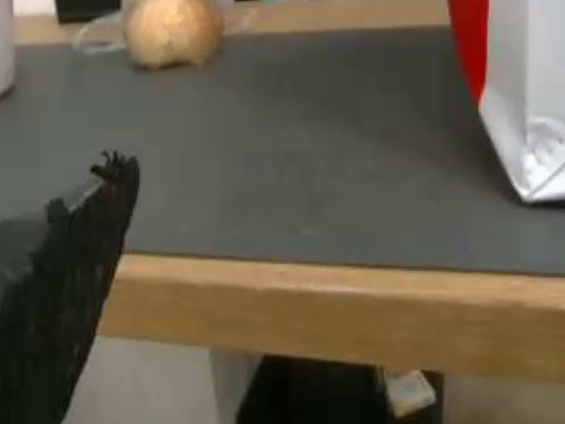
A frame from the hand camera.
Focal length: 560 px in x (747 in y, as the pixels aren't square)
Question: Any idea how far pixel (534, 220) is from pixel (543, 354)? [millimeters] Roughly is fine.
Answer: 52 mm

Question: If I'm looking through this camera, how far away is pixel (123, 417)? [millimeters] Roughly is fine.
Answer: 1299 mm

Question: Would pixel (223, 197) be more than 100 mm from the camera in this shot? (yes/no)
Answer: Yes

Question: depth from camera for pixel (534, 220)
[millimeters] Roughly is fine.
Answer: 236 mm

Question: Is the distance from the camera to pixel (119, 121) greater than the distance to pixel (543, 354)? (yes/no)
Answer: Yes

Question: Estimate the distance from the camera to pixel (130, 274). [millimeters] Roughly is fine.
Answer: 252 mm

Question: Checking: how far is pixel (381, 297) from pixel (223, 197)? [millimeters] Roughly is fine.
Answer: 109 mm

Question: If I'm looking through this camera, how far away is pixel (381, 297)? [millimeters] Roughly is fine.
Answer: 217 mm

